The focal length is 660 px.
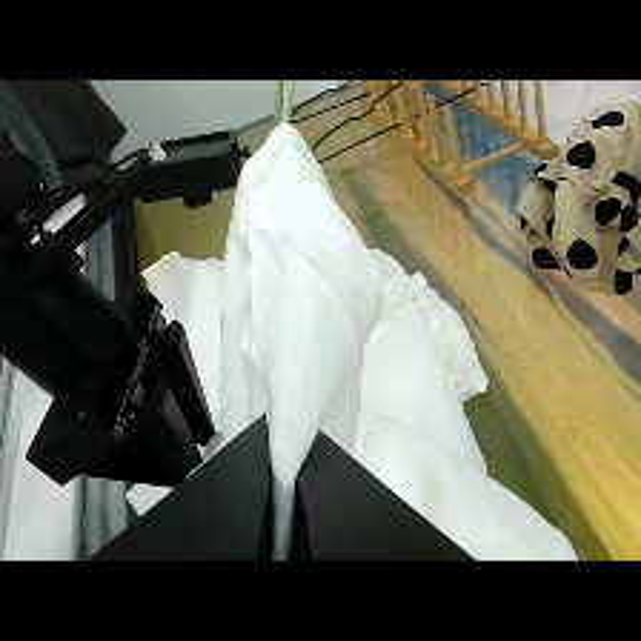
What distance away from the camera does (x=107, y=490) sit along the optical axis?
599mm

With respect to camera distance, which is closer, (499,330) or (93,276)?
(499,330)

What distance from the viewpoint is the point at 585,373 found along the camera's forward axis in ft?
1.709

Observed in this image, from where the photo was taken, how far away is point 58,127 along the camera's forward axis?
3.641ft

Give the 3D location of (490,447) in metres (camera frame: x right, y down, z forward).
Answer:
(0.161, 0.072, 0.498)

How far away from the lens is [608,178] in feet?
1.946

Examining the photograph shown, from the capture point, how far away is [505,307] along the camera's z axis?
0.602m

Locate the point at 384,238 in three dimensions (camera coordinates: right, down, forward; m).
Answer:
(0.120, -0.129, 0.740)

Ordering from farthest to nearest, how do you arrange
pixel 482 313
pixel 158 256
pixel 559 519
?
pixel 158 256 > pixel 482 313 > pixel 559 519

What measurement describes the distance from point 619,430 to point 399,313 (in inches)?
7.53

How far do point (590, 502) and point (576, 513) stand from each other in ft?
0.044

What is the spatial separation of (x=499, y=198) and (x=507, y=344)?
0.755ft

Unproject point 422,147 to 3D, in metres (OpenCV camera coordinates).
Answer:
(0.187, -0.267, 0.852)

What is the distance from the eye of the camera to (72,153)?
1.125 metres

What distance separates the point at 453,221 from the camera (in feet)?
2.363

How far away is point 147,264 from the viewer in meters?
0.867

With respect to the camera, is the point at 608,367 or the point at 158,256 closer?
the point at 608,367

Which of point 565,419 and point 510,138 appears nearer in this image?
point 565,419

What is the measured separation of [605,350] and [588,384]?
3.9cm

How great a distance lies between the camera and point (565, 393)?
513 mm

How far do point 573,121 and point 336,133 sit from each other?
32.5 cm

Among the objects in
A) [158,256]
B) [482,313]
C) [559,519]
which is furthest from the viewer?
[158,256]

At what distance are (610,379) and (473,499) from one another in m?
0.188
